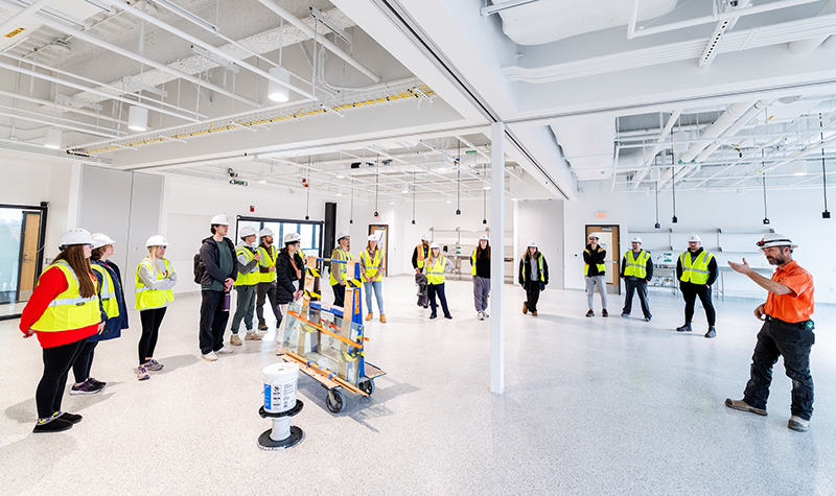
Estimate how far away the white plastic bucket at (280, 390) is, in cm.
213.5
